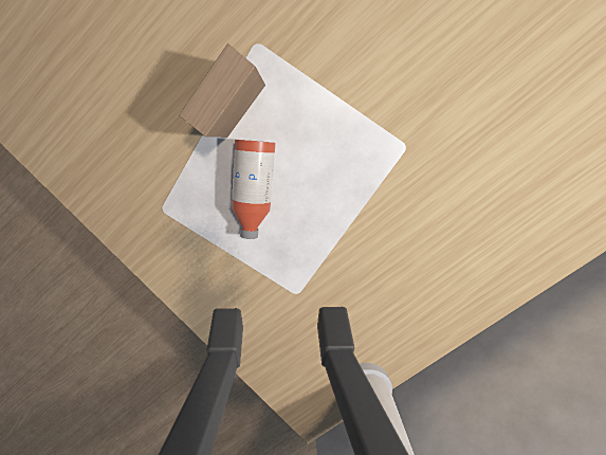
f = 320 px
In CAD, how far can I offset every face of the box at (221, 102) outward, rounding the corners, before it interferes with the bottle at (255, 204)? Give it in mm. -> 16
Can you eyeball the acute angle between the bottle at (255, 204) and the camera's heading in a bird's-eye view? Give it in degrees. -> 11
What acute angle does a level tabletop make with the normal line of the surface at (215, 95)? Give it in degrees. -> 90
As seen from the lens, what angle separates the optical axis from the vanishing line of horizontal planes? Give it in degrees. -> 74
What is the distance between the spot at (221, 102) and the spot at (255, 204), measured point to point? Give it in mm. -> 161
